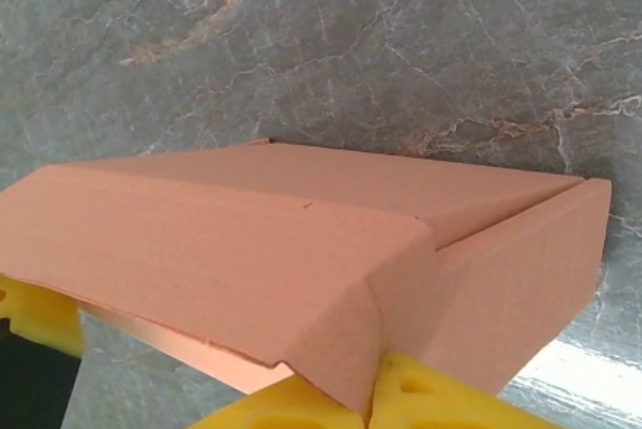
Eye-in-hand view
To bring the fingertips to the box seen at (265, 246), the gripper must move 1.8 cm left, 2.0 cm up and 1.0 cm forward.
